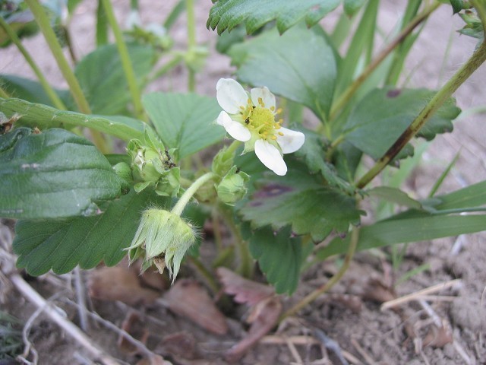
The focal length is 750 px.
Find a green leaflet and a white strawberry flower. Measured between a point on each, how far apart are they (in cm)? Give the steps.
Green leaflet: at (81, 236), depth ≈ 17.2 cm
White strawberry flower: at (257, 123), depth ≈ 18.1 cm
Gap in the image plane ≈ 4.9 cm
Depth gap = 18.1 - 17.2 = 0.9 cm
Straight-line distance = √(gap in the image plane² + depth gap²) = √(4.9² + 0.9²) = 5.0 cm
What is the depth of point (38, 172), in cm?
15.6
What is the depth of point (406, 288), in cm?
23.1
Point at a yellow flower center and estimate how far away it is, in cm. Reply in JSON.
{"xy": [263, 122], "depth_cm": 18.1}
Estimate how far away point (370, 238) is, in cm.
20.3
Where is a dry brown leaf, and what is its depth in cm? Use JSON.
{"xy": [119, 287], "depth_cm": 21.8}
